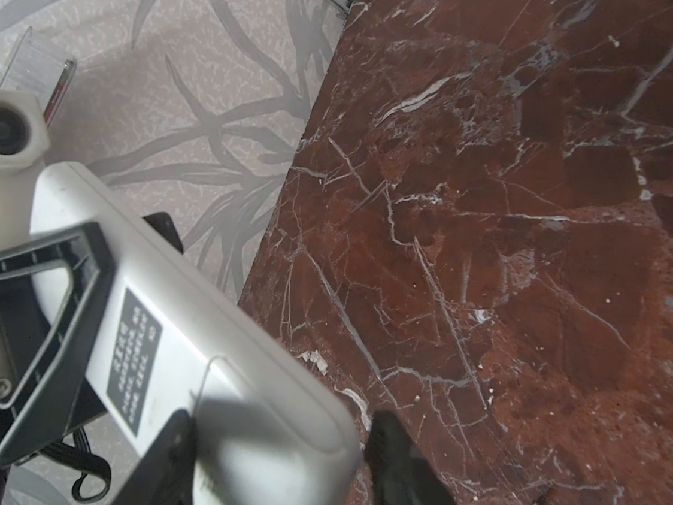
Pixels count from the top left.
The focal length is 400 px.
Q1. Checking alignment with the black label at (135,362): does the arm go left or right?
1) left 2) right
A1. 1

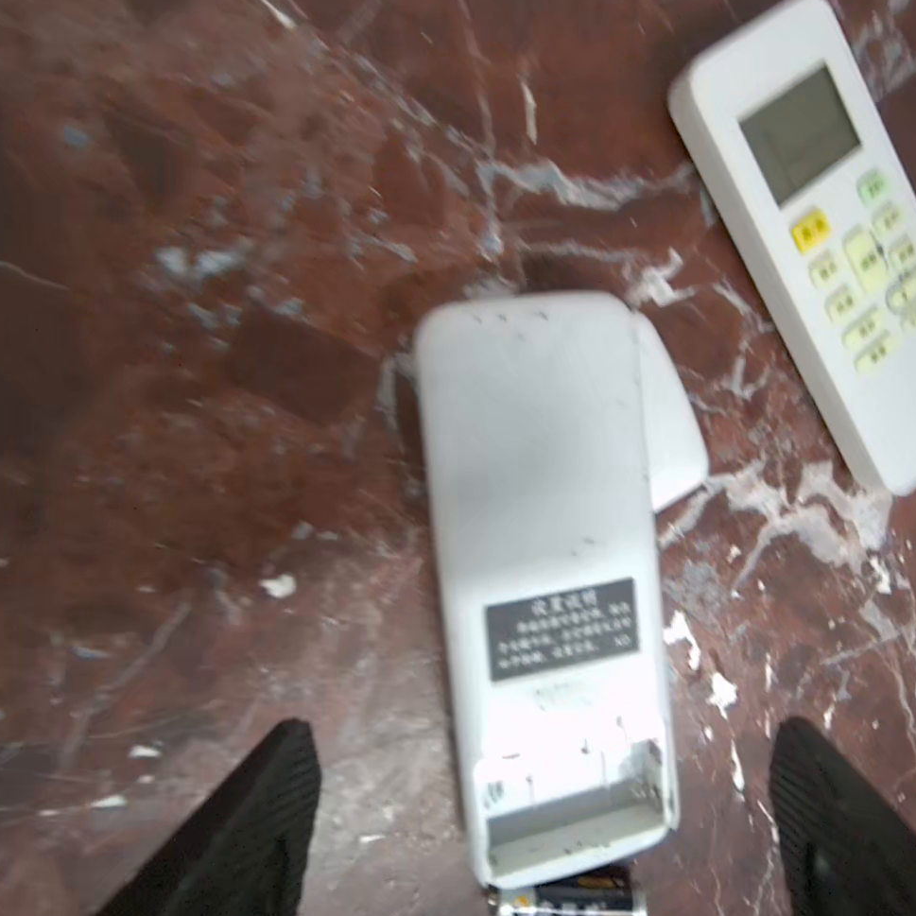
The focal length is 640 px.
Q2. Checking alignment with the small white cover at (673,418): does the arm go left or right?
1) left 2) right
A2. 2

